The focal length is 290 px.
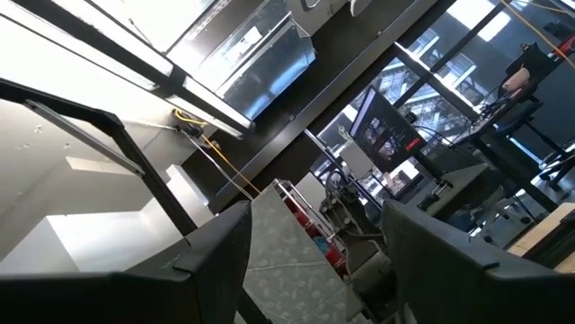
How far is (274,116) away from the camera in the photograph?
3.561 m

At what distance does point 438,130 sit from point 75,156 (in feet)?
12.495

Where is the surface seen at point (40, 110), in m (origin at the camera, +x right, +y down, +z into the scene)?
(-0.572, -0.117, 0.652)

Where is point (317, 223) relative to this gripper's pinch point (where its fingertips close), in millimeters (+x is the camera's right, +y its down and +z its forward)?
(200, 508, 2378)

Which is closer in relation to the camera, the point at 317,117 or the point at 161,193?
the point at 161,193

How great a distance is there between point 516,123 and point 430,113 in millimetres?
915

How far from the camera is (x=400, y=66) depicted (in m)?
3.526

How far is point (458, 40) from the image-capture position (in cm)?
346.3

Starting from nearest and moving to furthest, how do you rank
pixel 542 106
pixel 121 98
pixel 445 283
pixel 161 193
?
pixel 445 283 → pixel 161 193 → pixel 121 98 → pixel 542 106

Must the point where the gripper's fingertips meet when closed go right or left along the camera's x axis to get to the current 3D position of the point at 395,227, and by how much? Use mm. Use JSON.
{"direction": "right", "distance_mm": 22}

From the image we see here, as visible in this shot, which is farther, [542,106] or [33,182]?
[542,106]

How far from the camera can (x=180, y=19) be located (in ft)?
6.633

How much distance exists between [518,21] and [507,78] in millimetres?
1837

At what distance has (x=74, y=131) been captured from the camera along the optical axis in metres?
0.701

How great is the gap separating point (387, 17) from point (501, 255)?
3.959m

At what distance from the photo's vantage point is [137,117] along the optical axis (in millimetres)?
2765

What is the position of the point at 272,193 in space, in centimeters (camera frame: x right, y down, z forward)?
(-16.8, 26.5, 241.6)

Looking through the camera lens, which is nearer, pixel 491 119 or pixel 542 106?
pixel 491 119

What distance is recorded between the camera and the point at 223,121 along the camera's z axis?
2.327 meters

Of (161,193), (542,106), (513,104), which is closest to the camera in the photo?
(161,193)

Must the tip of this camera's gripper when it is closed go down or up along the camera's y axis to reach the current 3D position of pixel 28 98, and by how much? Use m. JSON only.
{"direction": "up", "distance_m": 0.160}

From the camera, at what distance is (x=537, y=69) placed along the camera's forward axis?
2078 mm

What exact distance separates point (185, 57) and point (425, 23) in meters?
2.916

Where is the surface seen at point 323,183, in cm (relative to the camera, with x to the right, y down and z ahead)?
(35.6, 24.4, 335.7)

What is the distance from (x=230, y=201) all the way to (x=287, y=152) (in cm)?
92.9

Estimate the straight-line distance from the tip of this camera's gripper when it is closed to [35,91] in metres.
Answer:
0.836

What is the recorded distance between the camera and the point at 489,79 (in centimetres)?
337.1
